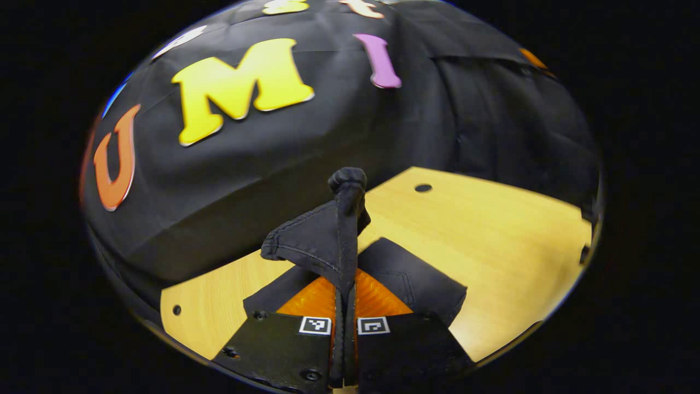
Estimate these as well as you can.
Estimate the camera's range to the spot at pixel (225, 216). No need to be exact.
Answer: 35 cm
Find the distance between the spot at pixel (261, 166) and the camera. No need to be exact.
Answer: 37 cm
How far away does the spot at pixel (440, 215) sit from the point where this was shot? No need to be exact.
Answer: 46 cm
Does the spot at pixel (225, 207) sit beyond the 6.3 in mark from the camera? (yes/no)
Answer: Yes
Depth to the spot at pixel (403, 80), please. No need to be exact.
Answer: 42 cm
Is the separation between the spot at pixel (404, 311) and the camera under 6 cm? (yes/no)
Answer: No
